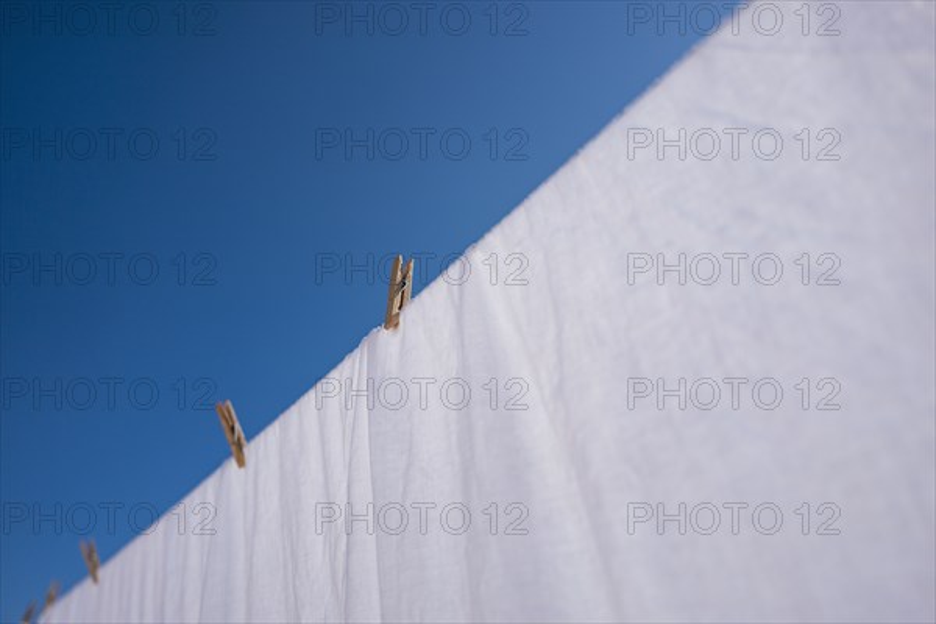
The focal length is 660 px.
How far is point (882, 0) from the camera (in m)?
0.334
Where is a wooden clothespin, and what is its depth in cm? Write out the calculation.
Location: (398, 290)
Edge pixels: (390, 328), (411, 258)
Span in the image = sqrt((411 - 390)^2 + (328 - 258)^2) = 73 px
True span: about 5.7 cm
Depth = focal length * true span / span in the image = 660 * 5.7 / 73 = 51.5 cm
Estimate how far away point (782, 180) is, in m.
0.344
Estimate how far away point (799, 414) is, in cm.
31.3
